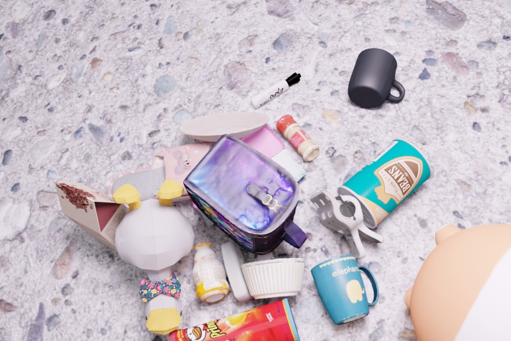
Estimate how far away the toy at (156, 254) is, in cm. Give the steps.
Edge pixels: (163, 183), (176, 329)
True size across the view ≈ 26.7 cm
Size in pixels = √((176 - 163)² + (329 - 183)²) = 147 px
Focal length ≈ 510 px
Depth = focal length × true size / size in pixels = 510 × 26.7 / 147 = 92.6 cm
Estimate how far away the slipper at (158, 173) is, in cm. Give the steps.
Edge pixels: (108, 189), (211, 146)
True size across the view ≈ 22.4 cm
Size in pixels = √((211 - 108)² + (189 - 146)²) = 112 px
Depth = focal length × true size / size in pixels = 510 × 22.4 / 112 = 102.0 cm
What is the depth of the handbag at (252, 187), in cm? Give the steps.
Edge pixels: (202, 158), (302, 244)
True size across the view ≈ 23.4 cm
Size in pixels = √((302 - 202)² + (244 - 158)²) = 132 px
Depth = focal length × true size / size in pixels = 510 × 23.4 / 132 = 90.4 cm
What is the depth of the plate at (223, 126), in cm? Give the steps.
Edge pixels: (180, 131), (268, 119)
True size across the view ≈ 18.4 cm
Size in pixels = √((268 - 180)² + (131 - 119)²) = 89 px
Depth = focal length × true size / size in pixels = 510 × 18.4 / 89 = 105.4 cm
